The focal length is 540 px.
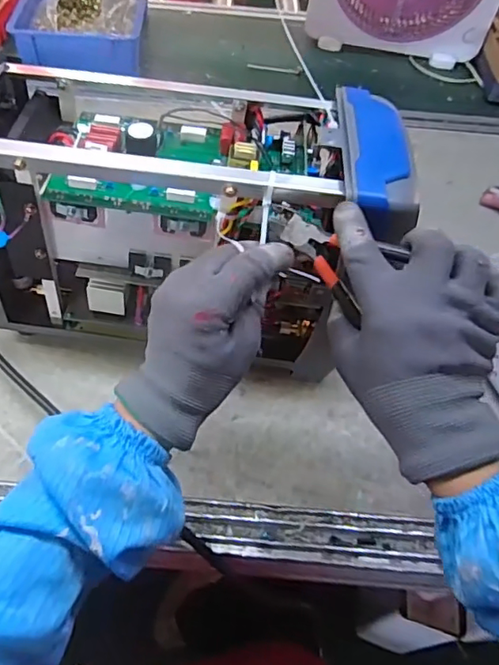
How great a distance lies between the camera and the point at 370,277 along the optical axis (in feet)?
1.14

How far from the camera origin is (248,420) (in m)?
0.55

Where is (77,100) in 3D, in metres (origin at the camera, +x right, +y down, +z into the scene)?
(-0.167, -0.225, 0.481)

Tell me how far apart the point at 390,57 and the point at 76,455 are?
1.01 meters

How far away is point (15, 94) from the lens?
1.544 ft

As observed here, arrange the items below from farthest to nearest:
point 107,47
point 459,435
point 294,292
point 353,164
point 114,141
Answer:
point 107,47, point 294,292, point 114,141, point 353,164, point 459,435

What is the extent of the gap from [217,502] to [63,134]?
1.140 ft

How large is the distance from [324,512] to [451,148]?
0.66 metres

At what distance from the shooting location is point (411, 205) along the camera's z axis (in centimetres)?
38.9

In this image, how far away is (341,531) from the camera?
514 millimetres

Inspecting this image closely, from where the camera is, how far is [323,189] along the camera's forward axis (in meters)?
0.39

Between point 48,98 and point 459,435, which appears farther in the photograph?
point 48,98

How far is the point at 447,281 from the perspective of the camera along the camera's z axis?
0.34m

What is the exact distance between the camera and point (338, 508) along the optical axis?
1.687ft

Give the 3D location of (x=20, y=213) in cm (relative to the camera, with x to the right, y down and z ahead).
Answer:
(-18.9, -9.8, 41.7)

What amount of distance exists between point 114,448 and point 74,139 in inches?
10.10

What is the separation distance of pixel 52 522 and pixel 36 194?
243 mm

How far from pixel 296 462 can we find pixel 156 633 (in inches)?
29.29

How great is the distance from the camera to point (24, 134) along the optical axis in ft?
1.40

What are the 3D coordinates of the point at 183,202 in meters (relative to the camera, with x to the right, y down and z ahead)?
(-0.054, -0.105, 0.419)

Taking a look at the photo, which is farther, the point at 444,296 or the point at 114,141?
the point at 114,141

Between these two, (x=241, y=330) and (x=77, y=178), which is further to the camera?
(x=77, y=178)

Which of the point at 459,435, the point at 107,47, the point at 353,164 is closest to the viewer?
the point at 459,435
